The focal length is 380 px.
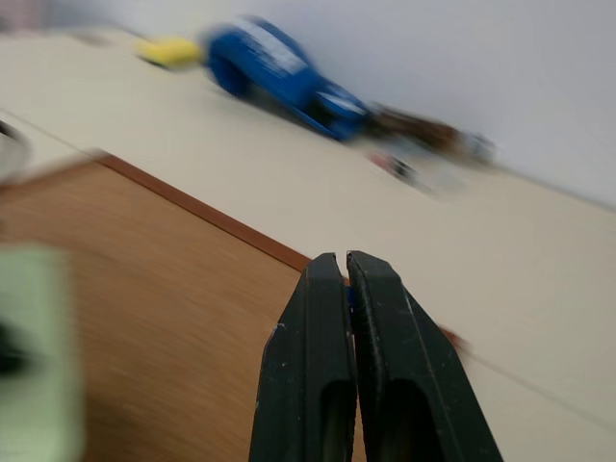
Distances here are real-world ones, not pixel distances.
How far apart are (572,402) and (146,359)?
0.28 m

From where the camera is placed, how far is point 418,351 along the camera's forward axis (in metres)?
0.06

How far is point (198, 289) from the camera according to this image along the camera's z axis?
267 millimetres

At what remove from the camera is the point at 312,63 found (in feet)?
1.91

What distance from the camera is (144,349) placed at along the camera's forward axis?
22.3cm

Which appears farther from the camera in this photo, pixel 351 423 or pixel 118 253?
pixel 118 253

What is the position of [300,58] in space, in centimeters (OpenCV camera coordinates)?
(-0.4, -26.0, 56.6)

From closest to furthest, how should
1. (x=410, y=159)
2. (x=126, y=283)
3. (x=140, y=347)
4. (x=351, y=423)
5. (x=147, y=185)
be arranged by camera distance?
(x=351, y=423) → (x=140, y=347) → (x=126, y=283) → (x=147, y=185) → (x=410, y=159)

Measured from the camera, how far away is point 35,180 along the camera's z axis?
0.34 meters

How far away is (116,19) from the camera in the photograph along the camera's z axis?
79.7cm

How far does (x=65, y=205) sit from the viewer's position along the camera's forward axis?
0.32 meters

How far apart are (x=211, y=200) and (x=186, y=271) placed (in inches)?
4.31

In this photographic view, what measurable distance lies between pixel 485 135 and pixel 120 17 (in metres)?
0.76

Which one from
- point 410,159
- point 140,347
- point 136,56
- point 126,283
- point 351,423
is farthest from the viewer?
point 136,56

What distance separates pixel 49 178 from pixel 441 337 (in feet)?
1.25

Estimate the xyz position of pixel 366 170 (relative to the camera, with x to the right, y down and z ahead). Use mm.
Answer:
(79, -76, 476)

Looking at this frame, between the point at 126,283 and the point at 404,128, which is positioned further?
the point at 404,128

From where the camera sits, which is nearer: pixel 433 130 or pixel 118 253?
pixel 118 253

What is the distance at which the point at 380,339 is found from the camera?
0.06 meters

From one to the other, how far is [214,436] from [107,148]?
0.34m

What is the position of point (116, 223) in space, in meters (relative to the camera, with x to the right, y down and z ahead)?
(-0.153, -0.006, 0.309)

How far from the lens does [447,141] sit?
1.738ft

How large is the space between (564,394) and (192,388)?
9.60 inches
